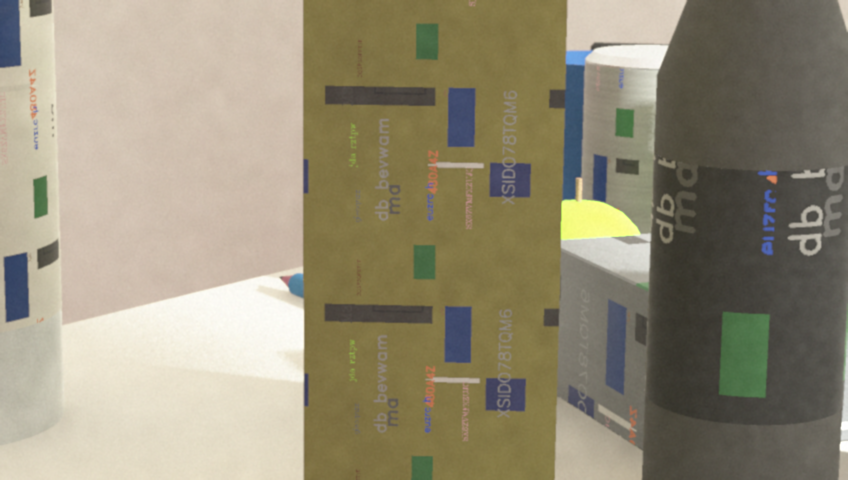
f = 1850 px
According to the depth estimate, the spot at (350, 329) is 489 millimeters from the camera.
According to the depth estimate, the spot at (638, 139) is 867 millimeters from the camera.
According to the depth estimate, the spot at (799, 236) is 529 millimeters from the camera.
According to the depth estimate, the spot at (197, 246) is 4194 millimeters from the camera.
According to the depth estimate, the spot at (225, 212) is 4165 millimeters from the camera.
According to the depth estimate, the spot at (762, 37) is 522 millimeters from the camera.
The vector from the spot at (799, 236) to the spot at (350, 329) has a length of 135 millimeters.
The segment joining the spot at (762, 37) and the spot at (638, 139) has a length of 345 millimeters.
